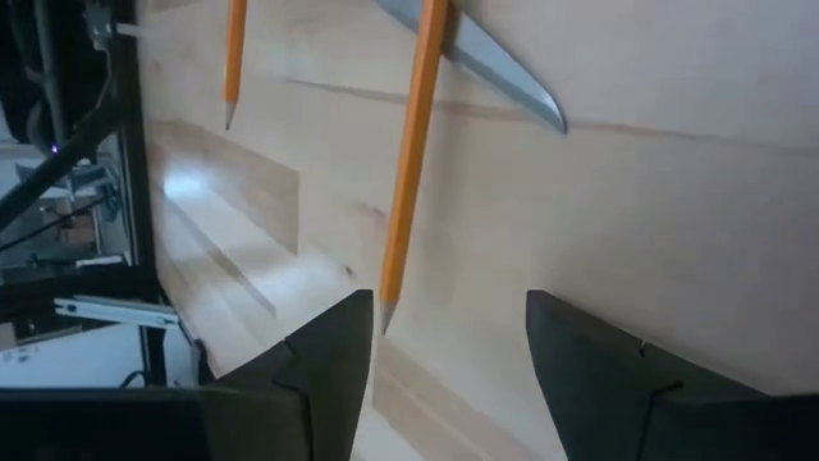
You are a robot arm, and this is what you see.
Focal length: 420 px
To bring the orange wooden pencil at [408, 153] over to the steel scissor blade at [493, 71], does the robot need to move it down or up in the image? up
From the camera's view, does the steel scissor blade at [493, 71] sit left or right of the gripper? right
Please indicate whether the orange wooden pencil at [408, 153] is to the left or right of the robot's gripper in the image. left
